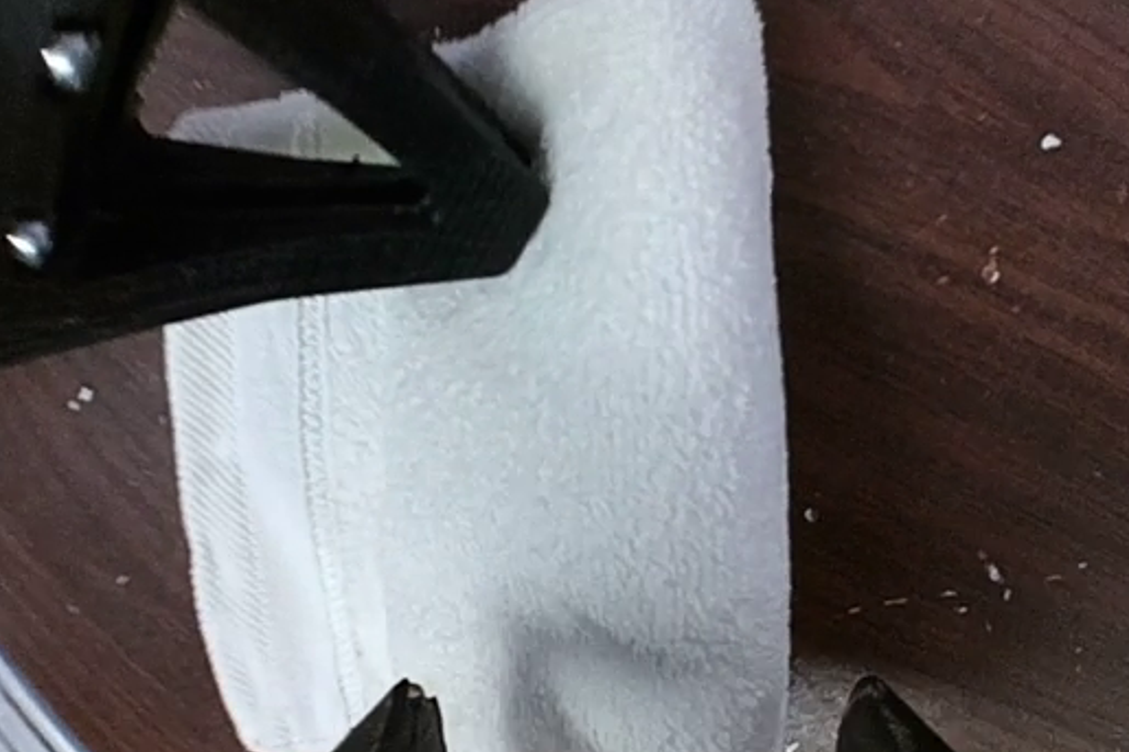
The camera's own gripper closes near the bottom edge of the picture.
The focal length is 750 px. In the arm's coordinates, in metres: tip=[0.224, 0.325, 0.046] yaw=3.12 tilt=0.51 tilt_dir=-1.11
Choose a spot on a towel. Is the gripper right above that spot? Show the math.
Towel: pixel (498, 492)
Spot straight below the gripper: (648, 701)
Error right in the image ≈ -0.025 m
Error up in the image ≈ 0.029 m
Image right, in the arm's axes = (cos(yaw), sin(yaw)) = (cos(3.12), sin(3.12)) = (-1.000, 0.022)
Image up, in the arm's axes = (-sin(yaw), cos(yaw)) = (-0.022, -1.000)
Move = error right × image right + error up × image up = -0.025 × (-1.000, 0.022) + 0.029 × (-0.022, -1.000) = (0.024, -0.030) m
New position = tip + move = (0.224, 0.325) + (0.024, -0.030) = (0.248, 0.295) m
Length of the move = √(0.024² + (-0.030)²) = 0.038 m
Lined up (within 0.02 m)? 0.038 ≥ 0.02, so no
